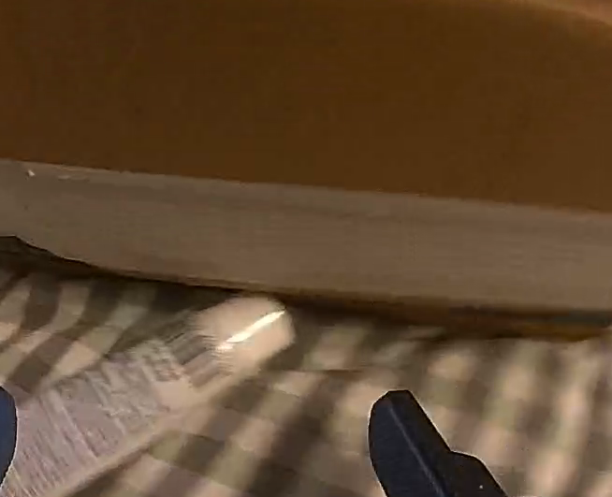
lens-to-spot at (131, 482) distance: 0.123 metres
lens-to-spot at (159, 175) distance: 0.105 metres
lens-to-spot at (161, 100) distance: 0.090 metres
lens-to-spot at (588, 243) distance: 0.112 metres
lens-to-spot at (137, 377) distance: 0.130 metres
